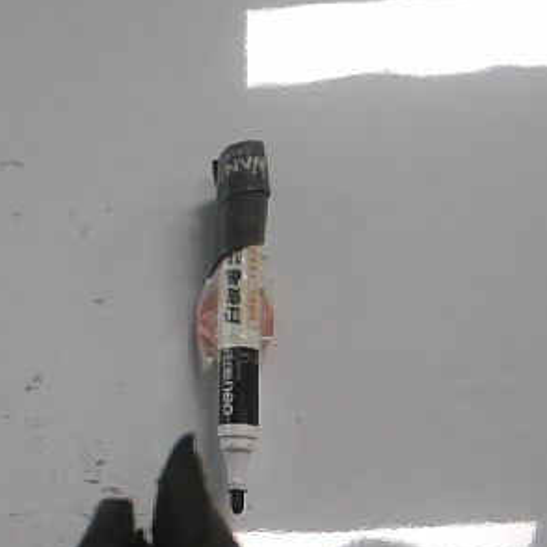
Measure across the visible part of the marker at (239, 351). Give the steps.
Actual span ~ 13.4 cm
Edges: (237, 144), (242, 509)
Apparent span = sqrt((242 - 237)**2 + (509 - 144)**2) = 365 px
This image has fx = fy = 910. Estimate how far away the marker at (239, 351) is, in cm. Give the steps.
Distance from the camera = focal length * actual span / apparent span = 910 * 13.4 / 365 = 33.4 cm
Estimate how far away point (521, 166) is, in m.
0.37
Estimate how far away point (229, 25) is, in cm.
38.6
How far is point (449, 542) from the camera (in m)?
0.33
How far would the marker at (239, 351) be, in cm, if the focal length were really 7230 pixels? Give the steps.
Distance from the camera = focal length * actual span / apparent span = 7230 * 13.4 / 365 = 265.4 cm
